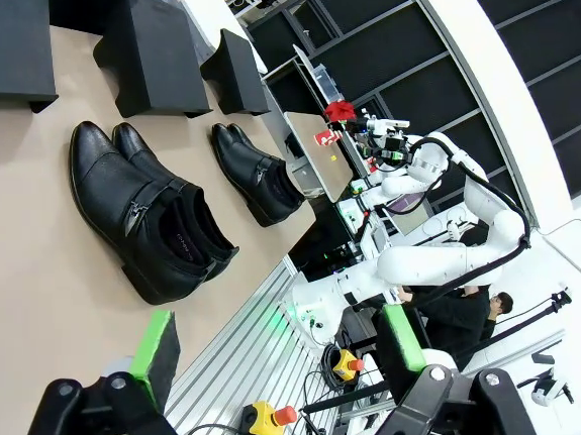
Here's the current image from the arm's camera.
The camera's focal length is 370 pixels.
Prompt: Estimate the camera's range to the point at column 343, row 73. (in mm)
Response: Approximately 4361 millimetres.

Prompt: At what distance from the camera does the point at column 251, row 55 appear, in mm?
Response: Approximately 1073 millimetres.

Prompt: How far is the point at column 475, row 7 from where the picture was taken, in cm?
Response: That's 338.8 centimetres.

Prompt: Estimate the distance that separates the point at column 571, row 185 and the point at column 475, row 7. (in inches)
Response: Somewhere around 96.1 inches.

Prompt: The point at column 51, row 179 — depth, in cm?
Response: Roughly 38.4 centimetres.

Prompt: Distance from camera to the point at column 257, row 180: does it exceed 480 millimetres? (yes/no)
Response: yes

